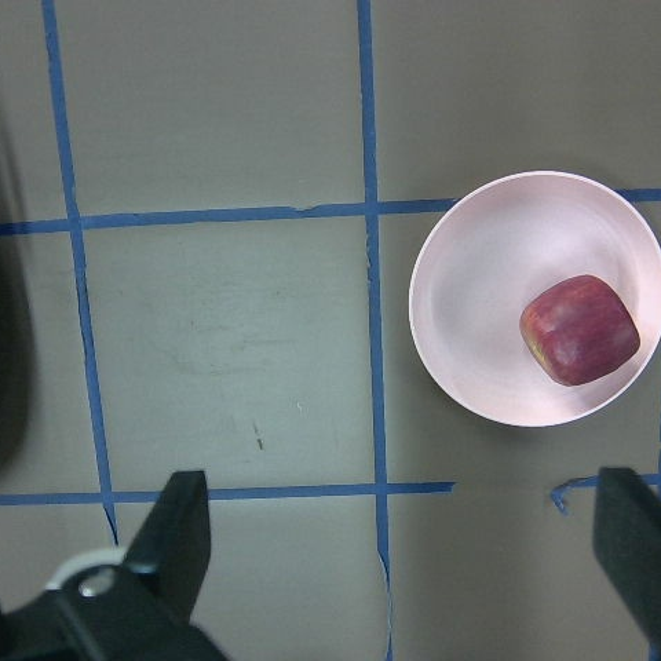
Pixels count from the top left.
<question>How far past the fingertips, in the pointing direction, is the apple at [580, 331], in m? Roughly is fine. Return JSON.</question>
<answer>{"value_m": 0.28}</answer>
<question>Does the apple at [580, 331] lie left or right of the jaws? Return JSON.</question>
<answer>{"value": "right"}</answer>
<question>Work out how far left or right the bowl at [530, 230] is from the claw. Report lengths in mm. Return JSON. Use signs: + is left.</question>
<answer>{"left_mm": -116}</answer>
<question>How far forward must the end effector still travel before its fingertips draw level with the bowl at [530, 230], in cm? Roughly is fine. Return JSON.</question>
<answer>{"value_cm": 35}</answer>
